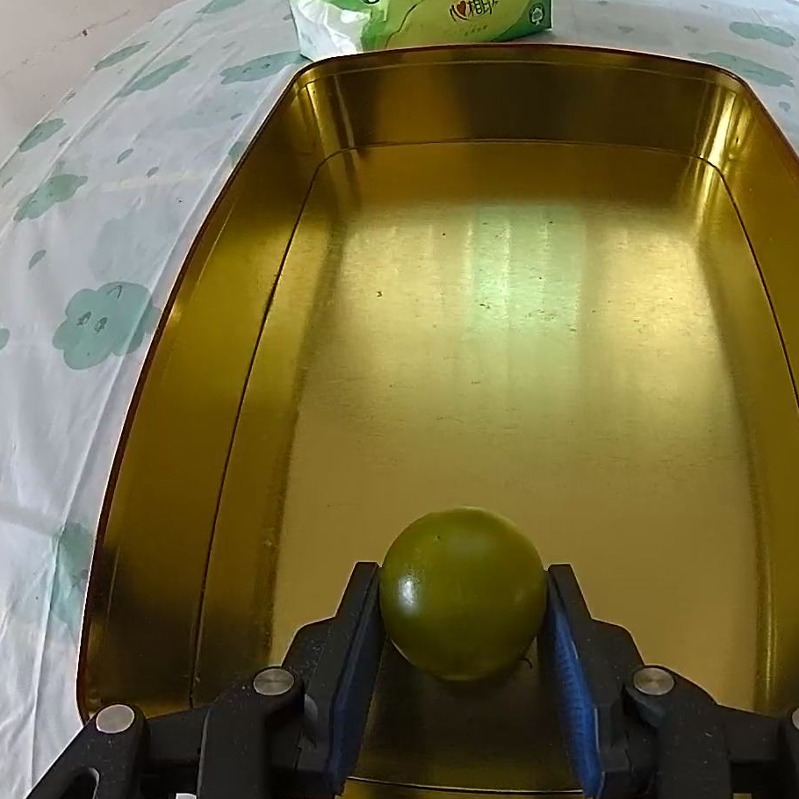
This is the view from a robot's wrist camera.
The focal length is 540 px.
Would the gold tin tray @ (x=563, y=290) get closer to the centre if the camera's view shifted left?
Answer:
No.
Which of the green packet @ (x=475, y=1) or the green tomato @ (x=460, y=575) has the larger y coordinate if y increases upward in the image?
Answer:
The green packet.
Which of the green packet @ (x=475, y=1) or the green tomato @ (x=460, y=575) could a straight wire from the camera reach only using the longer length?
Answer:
The green packet.
